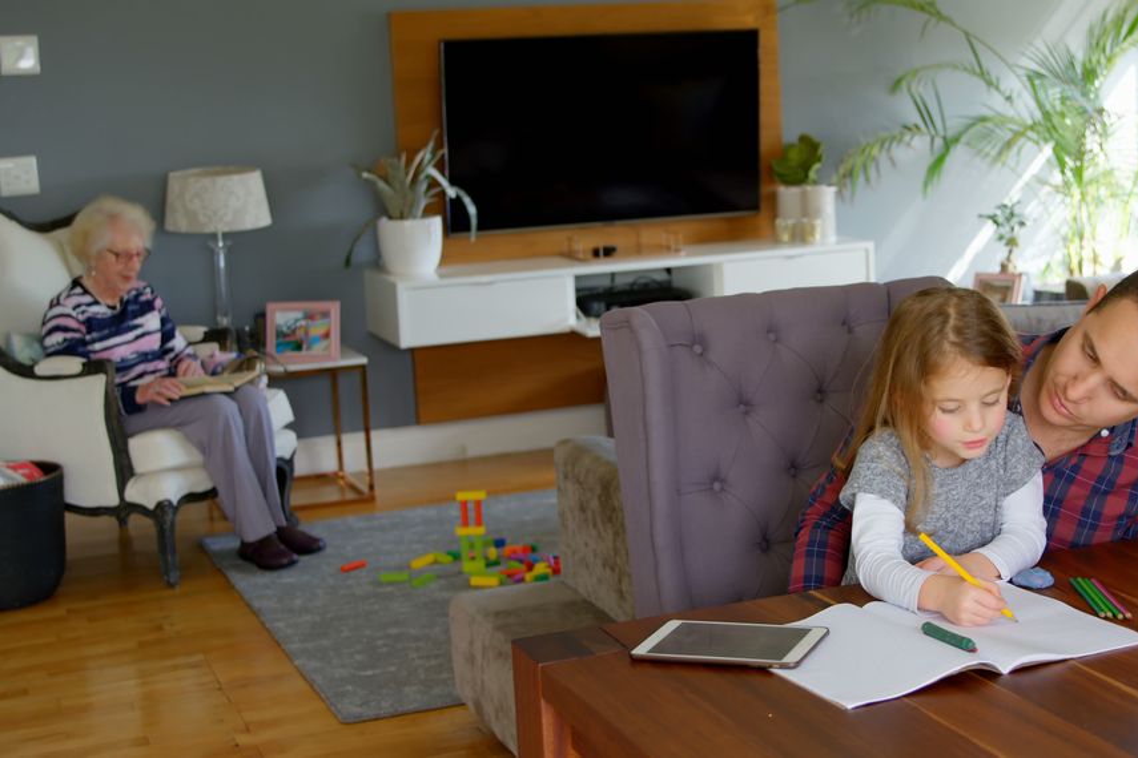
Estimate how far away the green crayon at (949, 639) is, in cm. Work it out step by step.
Edge pixels: (921, 626), (977, 648)
Actual size ≈ 6.3 cm
Apparent size = √((977 − 921)² + (648 − 626)²) = 60 px
Focal length ≈ 1550 px
Distance = focal length × actual size ÷ apparent size = 1550 × 6.3 ÷ 60 = 162.8 cm
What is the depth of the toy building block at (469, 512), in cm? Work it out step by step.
Edge pixels: (473, 490), (473, 533)
Actual size ≈ 12.3 cm
Apparent size = 533 − 490 = 43 px
Distance = focal length × actual size ÷ apparent size = 1550 × 12.3 ÷ 43 = 443.4 cm
